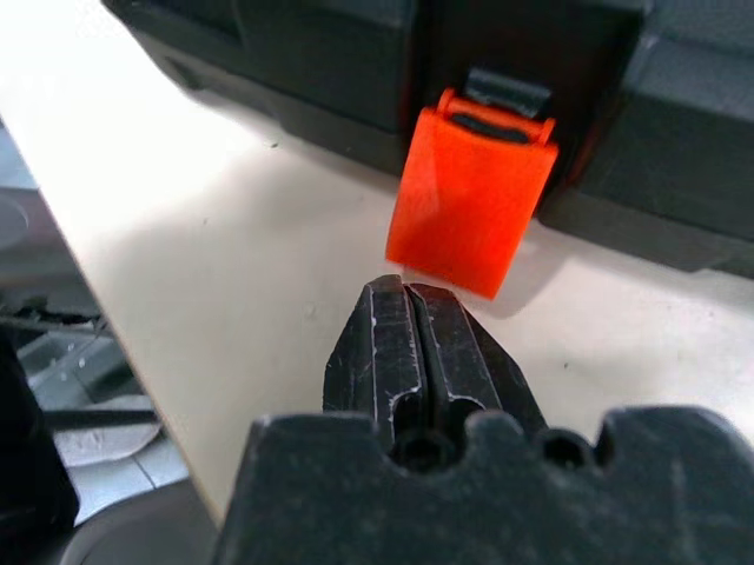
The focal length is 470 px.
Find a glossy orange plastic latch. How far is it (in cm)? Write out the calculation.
Pixel: (473, 185)
Edge pixels: (405, 165), (532, 213)
Span in pixels = sqrt((532 - 405)**2 + (213 - 165)**2) = 136 px
Real span ~ 2.8 cm
Depth = focal length * real span / span in pixels = 470 * 2.8 / 136 = 9.7 cm
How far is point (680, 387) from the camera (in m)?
0.11
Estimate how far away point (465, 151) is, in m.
0.09
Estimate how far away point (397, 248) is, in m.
0.12
